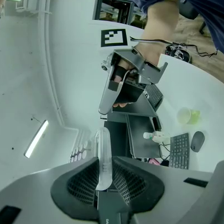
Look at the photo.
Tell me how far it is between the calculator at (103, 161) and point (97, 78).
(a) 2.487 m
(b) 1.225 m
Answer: a
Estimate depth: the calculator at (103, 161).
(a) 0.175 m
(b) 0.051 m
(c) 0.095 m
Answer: c
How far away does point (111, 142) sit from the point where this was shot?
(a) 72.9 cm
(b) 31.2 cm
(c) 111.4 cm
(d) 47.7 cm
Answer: a
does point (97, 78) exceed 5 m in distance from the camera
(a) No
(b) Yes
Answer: a
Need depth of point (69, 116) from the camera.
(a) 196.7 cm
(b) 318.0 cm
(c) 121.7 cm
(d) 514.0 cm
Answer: b
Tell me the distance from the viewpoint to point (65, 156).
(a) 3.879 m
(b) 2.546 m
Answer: b
